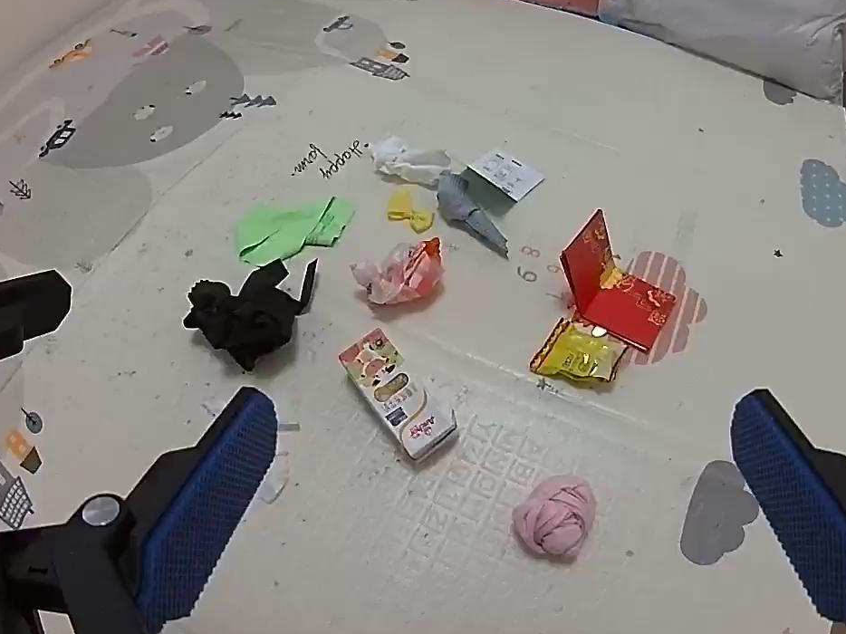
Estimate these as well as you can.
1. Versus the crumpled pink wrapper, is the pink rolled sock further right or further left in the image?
Right
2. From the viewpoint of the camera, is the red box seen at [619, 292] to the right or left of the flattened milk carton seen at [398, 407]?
Right
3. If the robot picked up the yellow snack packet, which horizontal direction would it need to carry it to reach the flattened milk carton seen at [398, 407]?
Left
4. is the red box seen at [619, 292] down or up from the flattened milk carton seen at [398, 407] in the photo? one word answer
Up
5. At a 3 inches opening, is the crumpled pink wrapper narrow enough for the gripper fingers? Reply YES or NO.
YES
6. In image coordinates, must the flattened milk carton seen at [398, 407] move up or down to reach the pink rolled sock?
Down
